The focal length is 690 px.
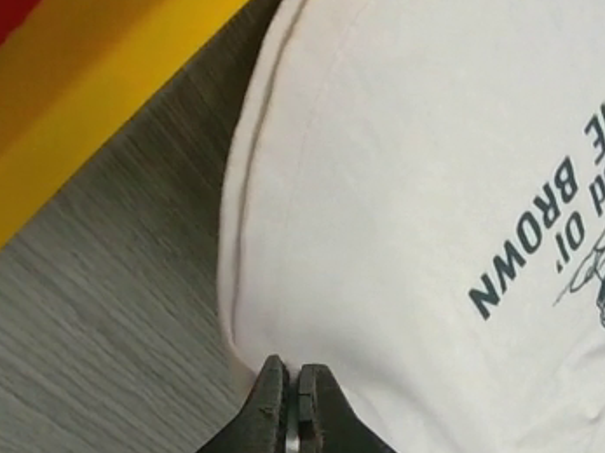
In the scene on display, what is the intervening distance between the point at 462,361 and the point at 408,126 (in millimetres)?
141

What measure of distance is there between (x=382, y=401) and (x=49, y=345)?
165 mm

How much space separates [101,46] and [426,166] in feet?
0.59

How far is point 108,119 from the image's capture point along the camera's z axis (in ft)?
0.42

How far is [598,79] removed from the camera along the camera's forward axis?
0.35m

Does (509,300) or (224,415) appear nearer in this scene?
(224,415)

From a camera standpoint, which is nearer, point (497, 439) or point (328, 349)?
point (328, 349)

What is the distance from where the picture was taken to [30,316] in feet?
0.64

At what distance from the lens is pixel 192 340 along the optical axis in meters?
0.23

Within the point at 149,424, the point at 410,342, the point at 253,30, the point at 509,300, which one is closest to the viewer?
the point at 253,30

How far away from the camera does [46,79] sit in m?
0.13

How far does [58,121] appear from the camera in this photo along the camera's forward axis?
0.398 feet

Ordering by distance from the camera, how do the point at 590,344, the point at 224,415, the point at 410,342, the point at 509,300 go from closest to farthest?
the point at 224,415 → the point at 410,342 → the point at 509,300 → the point at 590,344

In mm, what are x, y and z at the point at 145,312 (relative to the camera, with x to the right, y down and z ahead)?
(-50, 28, 219)

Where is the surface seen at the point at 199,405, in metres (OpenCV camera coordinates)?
(-0.038, 0.065, 0.246)

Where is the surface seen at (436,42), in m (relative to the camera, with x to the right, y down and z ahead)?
(0.051, -0.069, 0.264)

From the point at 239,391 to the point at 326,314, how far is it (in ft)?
0.15

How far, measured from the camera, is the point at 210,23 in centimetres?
13.4

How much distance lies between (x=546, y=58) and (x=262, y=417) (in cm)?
25.9

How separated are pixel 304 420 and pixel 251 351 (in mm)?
140

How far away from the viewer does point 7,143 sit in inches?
4.69

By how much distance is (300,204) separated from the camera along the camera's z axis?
0.24 meters

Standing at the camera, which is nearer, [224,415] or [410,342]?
[224,415]
